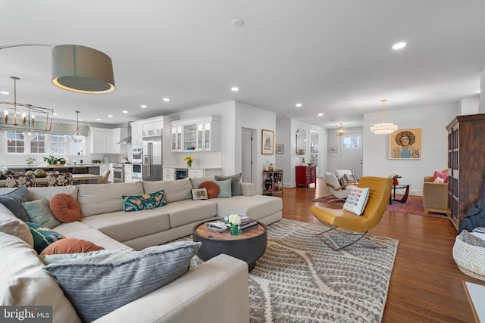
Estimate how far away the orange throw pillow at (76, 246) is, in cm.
111.9
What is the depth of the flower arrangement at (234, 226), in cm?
232.4
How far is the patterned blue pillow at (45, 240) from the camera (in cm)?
142.0
